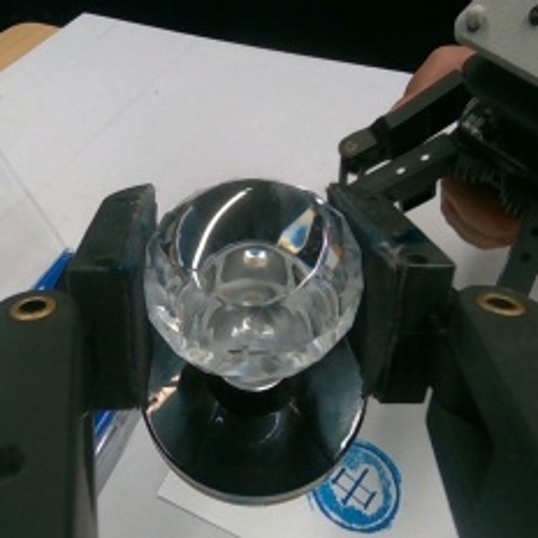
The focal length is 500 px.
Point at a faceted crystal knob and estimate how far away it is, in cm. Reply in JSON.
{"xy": [253, 270], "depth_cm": 9.2}
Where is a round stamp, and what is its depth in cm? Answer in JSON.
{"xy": [358, 497], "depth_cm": 22.6}
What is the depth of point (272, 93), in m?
0.467
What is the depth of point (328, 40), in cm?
77.2
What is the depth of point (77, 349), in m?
0.069
